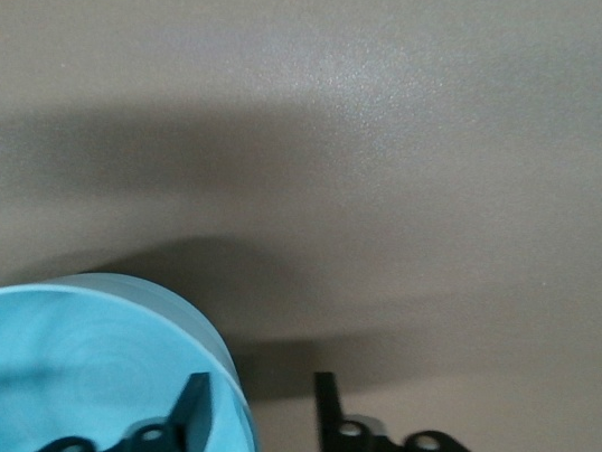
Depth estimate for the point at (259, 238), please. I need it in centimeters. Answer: 16.6 cm
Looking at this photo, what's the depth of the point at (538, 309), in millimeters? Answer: 181 mm
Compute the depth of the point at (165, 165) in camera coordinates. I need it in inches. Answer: 6.2 in
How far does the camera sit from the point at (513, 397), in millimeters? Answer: 189 mm
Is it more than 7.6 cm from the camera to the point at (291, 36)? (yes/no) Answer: yes
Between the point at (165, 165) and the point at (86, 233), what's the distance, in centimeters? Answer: 4.0 cm
